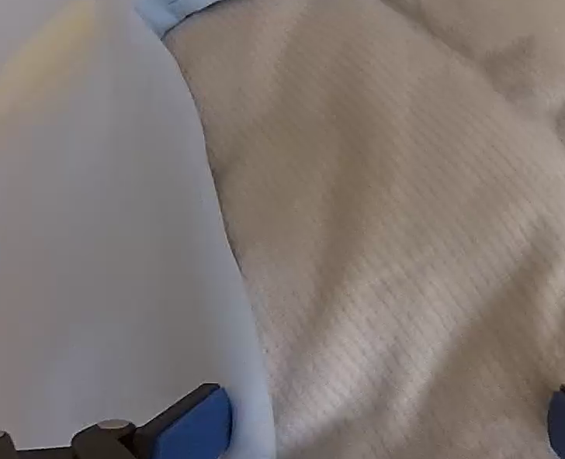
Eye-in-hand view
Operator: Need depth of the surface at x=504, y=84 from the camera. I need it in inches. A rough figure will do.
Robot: 7 in
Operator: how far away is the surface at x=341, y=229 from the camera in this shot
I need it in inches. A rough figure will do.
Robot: 7 in
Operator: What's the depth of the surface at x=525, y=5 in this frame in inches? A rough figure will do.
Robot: 7 in
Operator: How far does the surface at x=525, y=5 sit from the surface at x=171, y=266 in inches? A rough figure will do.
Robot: 6 in
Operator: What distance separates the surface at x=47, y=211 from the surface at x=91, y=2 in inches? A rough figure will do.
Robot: 6 in
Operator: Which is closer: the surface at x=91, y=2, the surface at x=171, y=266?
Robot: the surface at x=171, y=266
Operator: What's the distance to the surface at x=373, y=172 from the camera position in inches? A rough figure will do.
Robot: 7 in
